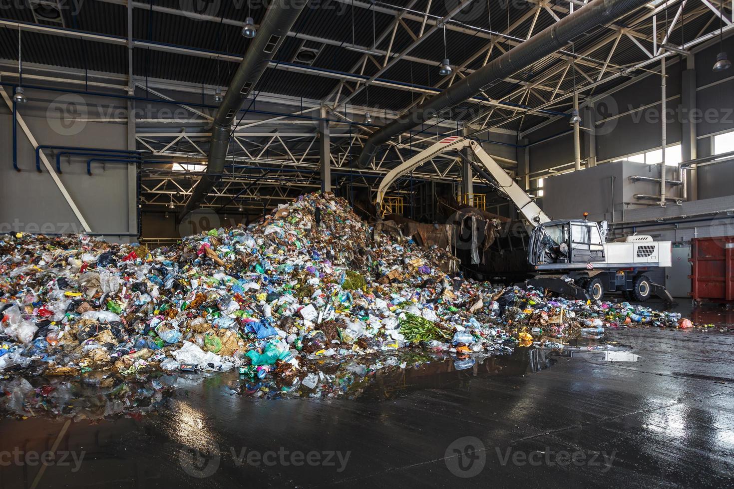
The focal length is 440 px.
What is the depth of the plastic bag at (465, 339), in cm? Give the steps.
Edges: (452, 339), (475, 339)
True span ≈ 32.6 cm
Span in the image = 475 - 452 = 23 px
Depth = focal length × true span / span in the image = 440 × 32.6 / 23 = 623.7 cm
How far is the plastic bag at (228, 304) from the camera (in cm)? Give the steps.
Edges: (220, 312), (237, 302)
True span ≈ 27.3 cm
Span in the image = √((237 - 220)² + (312 - 302)²) = 20 px
Depth = focal length × true span / span in the image = 440 × 27.3 / 20 = 600.6 cm
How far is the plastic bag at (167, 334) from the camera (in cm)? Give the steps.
Edges: (159, 324), (177, 342)
True span ≈ 32.8 cm
Span in the image = √((177 - 159)² + (342 - 324)²) = 25 px
Depth = focal length × true span / span in the image = 440 × 32.8 / 25 = 577.3 cm
